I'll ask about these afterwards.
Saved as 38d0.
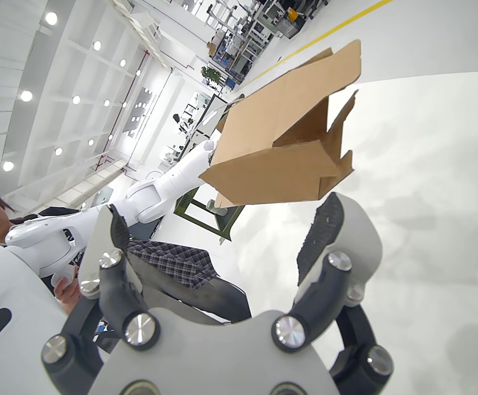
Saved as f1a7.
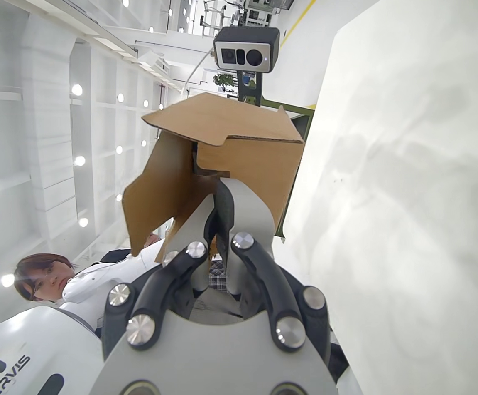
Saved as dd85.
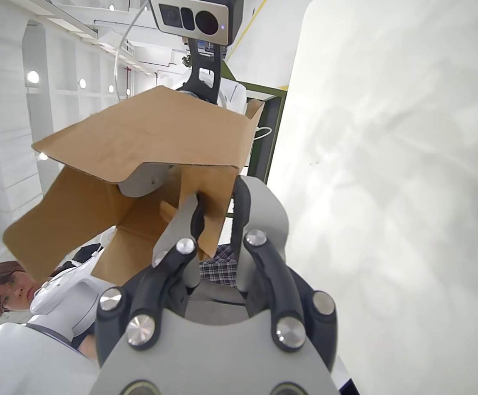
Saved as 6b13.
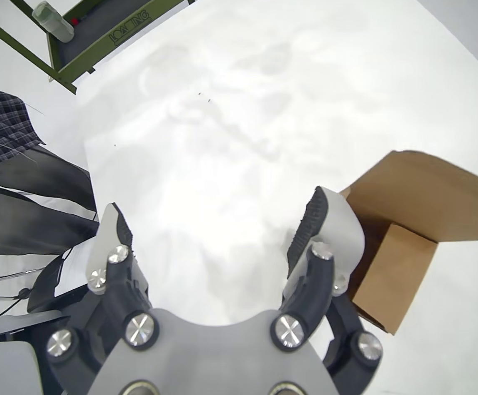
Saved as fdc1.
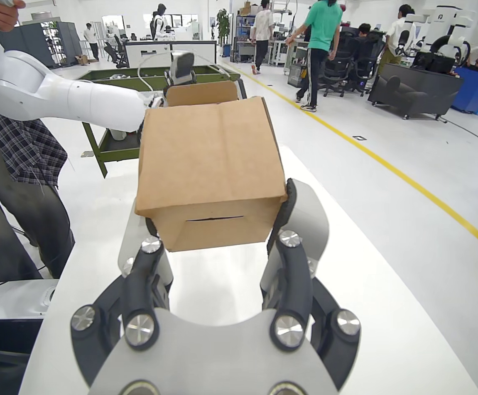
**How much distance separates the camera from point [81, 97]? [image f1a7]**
388 cm

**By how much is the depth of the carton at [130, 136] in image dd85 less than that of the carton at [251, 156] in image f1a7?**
4 cm

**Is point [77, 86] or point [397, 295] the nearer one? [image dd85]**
Point [397, 295]

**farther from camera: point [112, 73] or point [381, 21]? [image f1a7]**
Point [112, 73]

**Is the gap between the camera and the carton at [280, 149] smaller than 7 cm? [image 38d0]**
No

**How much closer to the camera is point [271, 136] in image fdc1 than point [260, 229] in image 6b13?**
16 cm

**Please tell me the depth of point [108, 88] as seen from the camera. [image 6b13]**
36 cm

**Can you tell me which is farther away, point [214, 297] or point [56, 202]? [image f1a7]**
Point [56, 202]

